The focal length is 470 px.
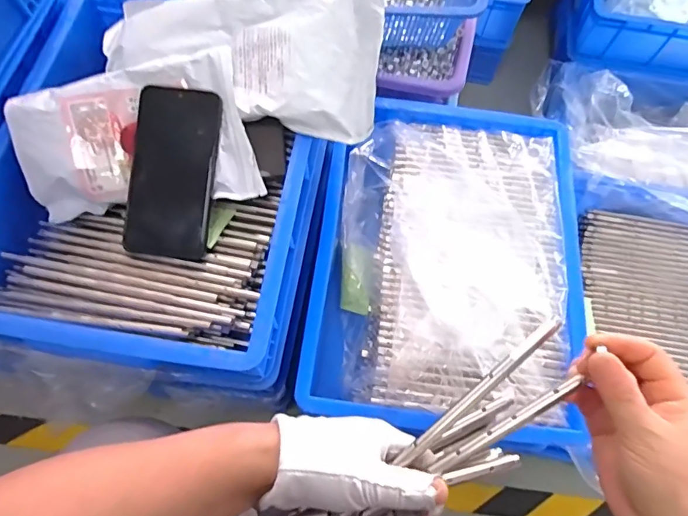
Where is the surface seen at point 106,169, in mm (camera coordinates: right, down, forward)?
(-225, -84, 441)

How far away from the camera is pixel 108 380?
480 mm

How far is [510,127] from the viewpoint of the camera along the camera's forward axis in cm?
62.6

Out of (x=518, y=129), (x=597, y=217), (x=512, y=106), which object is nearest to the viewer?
(x=518, y=129)

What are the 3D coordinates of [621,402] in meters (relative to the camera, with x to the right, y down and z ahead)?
(0.160, 0.084, 0.268)

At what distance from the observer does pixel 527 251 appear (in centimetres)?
55.1

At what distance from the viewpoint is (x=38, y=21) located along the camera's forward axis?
0.512 metres

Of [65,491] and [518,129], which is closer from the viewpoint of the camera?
[65,491]

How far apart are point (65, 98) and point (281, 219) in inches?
8.95

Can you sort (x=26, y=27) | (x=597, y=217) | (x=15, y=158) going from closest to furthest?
(x=15, y=158)
(x=26, y=27)
(x=597, y=217)

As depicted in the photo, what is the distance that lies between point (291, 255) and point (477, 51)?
69.1 centimetres

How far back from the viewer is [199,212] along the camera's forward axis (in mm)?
443

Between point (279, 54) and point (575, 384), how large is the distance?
0.390m

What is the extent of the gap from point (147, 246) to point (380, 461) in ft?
0.960

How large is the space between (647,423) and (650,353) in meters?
0.048

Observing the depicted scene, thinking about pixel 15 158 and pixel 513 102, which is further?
pixel 513 102

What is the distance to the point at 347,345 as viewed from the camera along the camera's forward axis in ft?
1.924

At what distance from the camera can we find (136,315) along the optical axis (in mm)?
425

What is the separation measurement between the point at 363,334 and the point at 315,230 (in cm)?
15.0

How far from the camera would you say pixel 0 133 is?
1.437ft

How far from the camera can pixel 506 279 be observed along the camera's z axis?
0.525m

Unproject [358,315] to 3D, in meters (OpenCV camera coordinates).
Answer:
(0.019, 0.075, 0.607)

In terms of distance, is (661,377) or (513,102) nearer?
(661,377)
